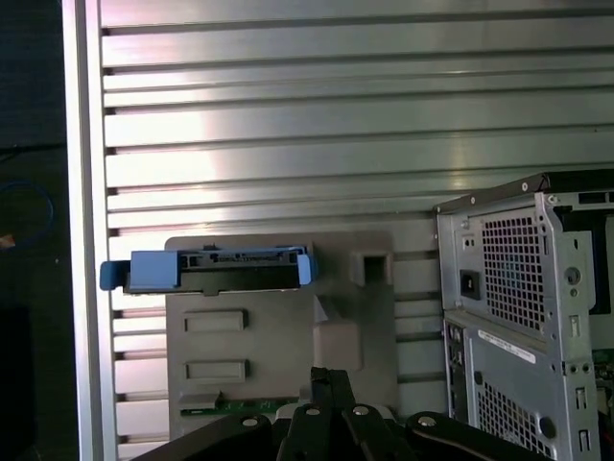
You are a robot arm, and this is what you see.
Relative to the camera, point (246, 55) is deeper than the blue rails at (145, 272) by 16.6 centimeters.
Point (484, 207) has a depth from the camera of 29.3 centimeters.
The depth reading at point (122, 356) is 36.2 centimeters.
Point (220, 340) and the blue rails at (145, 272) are 16.6 centimeters apart.
